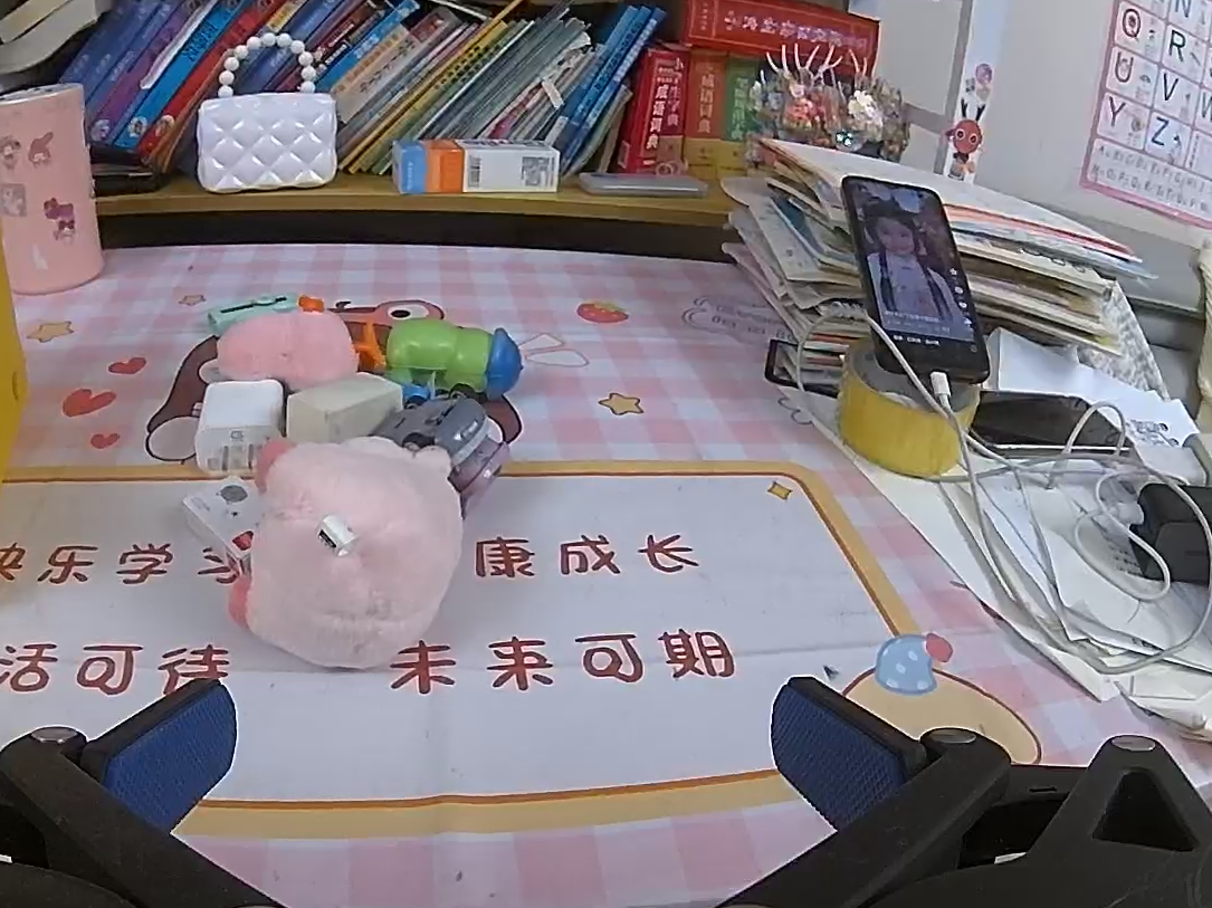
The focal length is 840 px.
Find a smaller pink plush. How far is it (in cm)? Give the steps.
Pixel: (287, 349)
Edges: (217, 366), (350, 337)
Size in pixels = sqrt((350 - 217)**2 + (366 - 337)**2) = 136 px
Actual size ~ 7.4 cm
Distance from the camera = focal length * actual size / size in pixels = 840 * 7.4 / 136 = 45.7 cm
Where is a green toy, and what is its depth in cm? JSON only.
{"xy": [452, 354], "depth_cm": 45.5}
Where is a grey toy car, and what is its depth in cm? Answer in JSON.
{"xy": [447, 432], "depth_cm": 35.5}
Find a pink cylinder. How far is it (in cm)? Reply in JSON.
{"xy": [41, 187], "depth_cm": 53.9}
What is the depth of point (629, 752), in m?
0.279
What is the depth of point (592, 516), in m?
0.393
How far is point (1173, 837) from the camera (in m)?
0.059
